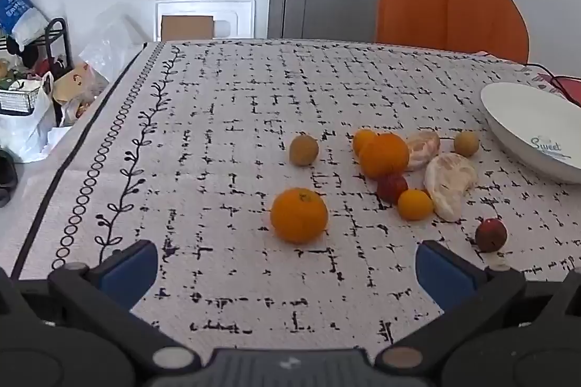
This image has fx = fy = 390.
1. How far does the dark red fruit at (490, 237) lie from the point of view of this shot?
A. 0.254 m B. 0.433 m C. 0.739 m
A. 0.254 m
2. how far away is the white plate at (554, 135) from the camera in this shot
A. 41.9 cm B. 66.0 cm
A. 41.9 cm
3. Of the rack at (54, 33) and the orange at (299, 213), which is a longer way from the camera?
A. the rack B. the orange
A. the rack
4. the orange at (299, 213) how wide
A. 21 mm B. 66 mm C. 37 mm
C. 37 mm
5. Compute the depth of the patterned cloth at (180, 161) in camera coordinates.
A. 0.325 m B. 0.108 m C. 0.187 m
A. 0.325 m
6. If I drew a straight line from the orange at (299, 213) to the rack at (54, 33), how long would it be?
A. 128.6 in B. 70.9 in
B. 70.9 in
